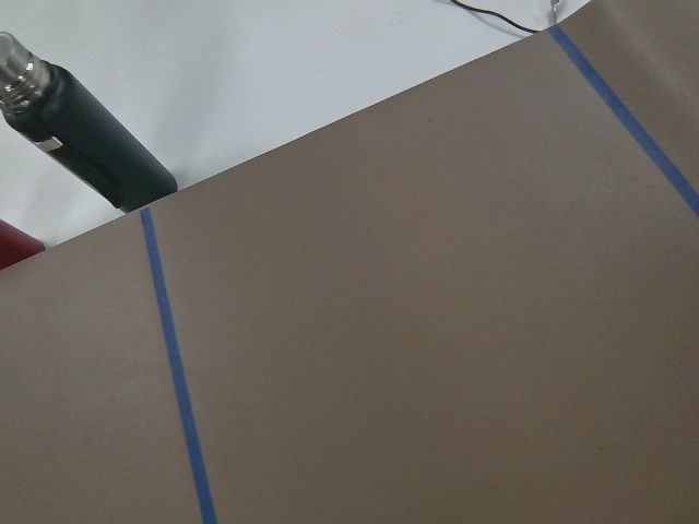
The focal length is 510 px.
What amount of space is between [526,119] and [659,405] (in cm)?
23.3

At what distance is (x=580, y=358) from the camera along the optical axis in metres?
0.336

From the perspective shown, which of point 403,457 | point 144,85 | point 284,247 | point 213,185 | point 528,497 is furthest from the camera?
point 144,85

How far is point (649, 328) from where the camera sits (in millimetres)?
333

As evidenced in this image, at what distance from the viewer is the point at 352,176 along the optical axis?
43.1cm

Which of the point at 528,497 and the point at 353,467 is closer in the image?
the point at 528,497

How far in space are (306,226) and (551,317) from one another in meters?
0.201

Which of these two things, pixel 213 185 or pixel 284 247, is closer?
pixel 284 247

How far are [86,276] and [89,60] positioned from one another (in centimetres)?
43.1

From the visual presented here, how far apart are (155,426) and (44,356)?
0.129 m

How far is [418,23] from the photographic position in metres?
0.620

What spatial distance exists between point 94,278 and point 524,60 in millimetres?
420

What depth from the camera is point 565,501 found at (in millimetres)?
306

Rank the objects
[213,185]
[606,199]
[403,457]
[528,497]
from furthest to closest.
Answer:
[213,185]
[606,199]
[403,457]
[528,497]

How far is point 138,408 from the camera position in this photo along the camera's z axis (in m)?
0.393

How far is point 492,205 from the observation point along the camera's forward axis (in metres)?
0.392

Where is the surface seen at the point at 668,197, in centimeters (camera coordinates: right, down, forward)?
(22.8, -4.9, 36.2)

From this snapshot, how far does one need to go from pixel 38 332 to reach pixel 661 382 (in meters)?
0.483

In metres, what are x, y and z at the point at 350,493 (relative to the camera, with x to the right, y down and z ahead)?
(0.000, 0.151, 0.336)

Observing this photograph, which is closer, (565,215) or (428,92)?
(565,215)

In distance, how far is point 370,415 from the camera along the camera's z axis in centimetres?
35.3

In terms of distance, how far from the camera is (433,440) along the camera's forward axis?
1.106ft

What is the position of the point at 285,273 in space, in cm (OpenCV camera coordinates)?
(-5.2, 0.7, 41.0)
